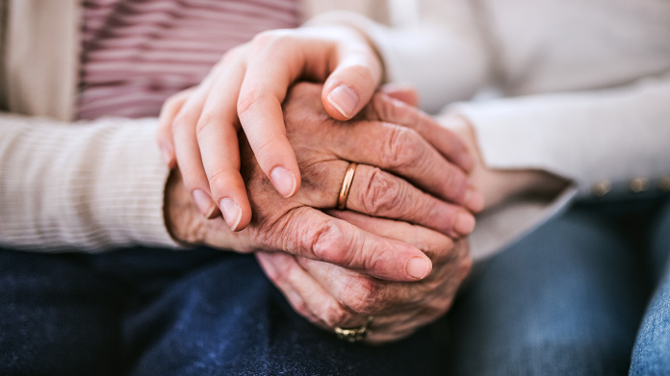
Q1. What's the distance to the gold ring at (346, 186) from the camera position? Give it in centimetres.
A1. 18.4

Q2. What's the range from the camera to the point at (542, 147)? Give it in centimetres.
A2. 24.1

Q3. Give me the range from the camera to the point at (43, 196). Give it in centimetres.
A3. 21.3

